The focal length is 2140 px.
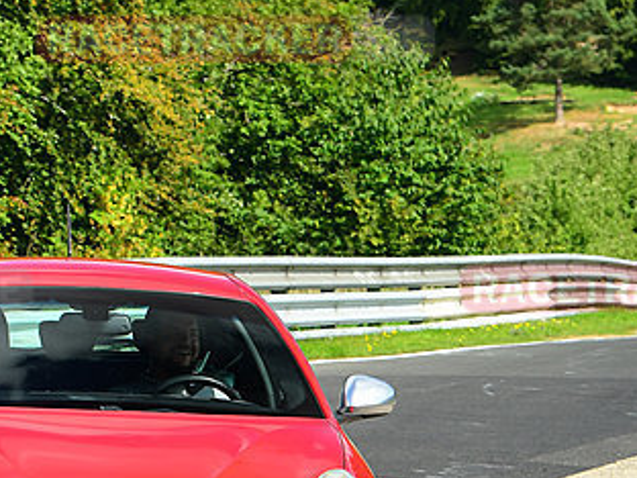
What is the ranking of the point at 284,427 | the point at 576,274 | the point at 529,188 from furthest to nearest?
the point at 529,188
the point at 576,274
the point at 284,427

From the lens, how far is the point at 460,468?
14.6m

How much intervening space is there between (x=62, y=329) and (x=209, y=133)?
128ft

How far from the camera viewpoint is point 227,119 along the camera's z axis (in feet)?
157

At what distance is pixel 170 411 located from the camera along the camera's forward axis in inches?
270

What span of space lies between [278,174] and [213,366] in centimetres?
4013

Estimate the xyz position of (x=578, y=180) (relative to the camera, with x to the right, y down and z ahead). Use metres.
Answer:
(7.55, -1.68, 62.51)

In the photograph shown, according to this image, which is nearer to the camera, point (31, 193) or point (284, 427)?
point (284, 427)

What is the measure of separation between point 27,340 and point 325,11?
5181 cm

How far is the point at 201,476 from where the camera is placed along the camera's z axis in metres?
6.27

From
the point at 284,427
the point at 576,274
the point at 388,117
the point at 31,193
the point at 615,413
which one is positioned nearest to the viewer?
the point at 284,427

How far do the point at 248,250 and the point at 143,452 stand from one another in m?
38.8

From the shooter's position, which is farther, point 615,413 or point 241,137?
point 241,137

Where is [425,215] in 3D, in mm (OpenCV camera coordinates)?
(2277, -496, 45628)

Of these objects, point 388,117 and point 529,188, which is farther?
point 529,188

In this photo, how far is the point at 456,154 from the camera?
153 feet

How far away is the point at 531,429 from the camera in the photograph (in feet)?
56.7

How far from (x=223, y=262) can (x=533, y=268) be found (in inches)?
448

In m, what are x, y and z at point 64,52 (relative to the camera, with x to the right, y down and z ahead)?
(-3.72, -2.73, 31.25)

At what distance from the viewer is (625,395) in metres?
20.8

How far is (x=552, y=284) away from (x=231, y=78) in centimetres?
1546

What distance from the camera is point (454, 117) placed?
4767 centimetres

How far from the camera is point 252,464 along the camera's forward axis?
6417mm
